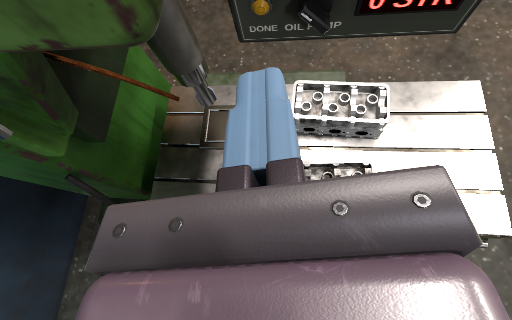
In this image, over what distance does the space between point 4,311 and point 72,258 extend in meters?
0.402

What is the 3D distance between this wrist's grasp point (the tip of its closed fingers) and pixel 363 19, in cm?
21.9

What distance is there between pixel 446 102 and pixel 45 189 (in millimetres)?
1968

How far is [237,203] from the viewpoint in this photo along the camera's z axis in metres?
0.069

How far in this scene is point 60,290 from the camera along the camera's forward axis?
1.559 m

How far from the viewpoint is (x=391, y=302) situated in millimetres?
48

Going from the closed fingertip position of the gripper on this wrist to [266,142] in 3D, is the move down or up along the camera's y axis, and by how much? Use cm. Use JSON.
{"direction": "down", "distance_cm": 2.3}

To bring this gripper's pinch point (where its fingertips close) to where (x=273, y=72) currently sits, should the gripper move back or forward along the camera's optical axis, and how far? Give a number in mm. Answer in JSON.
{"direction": "back", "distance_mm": 20}

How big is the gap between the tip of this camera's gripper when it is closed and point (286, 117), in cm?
3.9

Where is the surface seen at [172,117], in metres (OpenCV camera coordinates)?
(-0.340, -0.173, 1.052)

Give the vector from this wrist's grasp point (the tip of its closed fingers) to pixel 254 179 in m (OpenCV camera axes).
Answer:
(-0.006, 0.035, -0.043)

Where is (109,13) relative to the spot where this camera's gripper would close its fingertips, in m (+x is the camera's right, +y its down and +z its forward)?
(-0.151, -0.116, 0.128)

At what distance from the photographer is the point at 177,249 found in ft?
0.217

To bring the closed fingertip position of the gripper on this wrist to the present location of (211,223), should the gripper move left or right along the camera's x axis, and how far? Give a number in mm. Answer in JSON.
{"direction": "left", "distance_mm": 17}

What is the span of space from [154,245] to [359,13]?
29.3cm

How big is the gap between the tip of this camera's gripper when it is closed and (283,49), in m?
1.939

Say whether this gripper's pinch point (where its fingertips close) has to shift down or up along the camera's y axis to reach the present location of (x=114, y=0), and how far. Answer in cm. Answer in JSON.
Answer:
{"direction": "up", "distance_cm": 12.4}

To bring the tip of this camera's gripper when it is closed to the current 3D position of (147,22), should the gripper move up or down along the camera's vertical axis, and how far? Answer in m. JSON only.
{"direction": "up", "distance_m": 0.123}

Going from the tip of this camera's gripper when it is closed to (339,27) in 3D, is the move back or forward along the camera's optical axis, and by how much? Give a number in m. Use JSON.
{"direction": "forward", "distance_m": 0.159}

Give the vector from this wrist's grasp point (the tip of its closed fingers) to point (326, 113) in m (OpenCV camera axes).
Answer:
(0.228, -0.125, 0.729)
